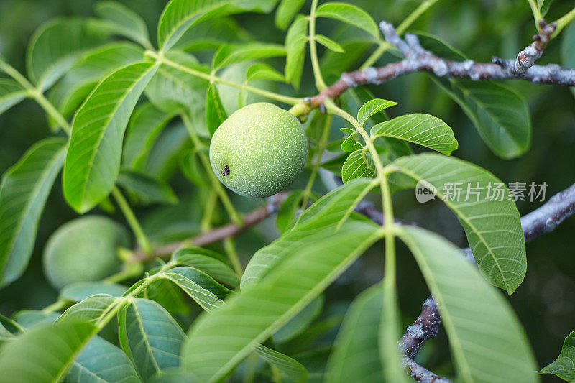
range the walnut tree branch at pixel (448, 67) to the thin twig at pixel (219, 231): 17.0 centimeters
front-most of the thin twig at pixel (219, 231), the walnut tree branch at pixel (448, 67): The walnut tree branch
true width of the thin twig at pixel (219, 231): 0.8 centimeters
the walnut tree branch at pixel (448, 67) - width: 1.0 centimeters
